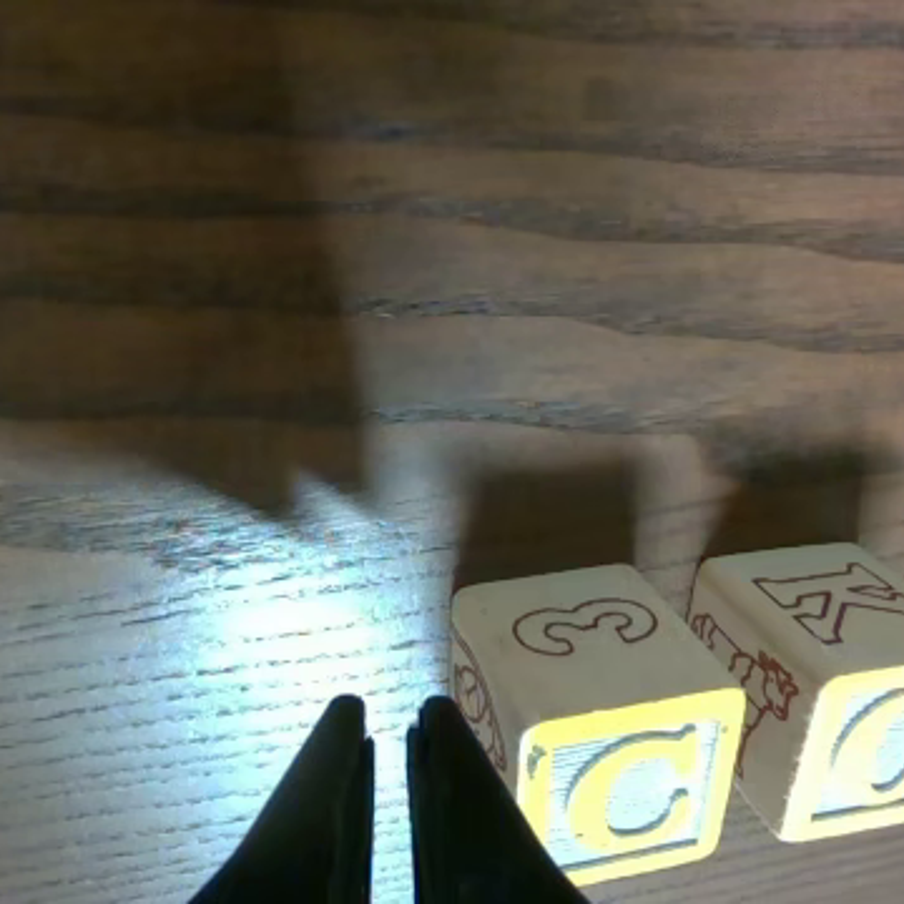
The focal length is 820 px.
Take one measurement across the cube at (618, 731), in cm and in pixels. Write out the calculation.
Actual span ~ 4.3 cm
Edges: (525, 578), (695, 856)
Span in the image = sqrt((695 - 525)**2 + (856 - 578)**2) = 326 px
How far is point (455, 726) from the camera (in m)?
0.08
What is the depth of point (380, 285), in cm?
10.2
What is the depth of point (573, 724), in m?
0.10
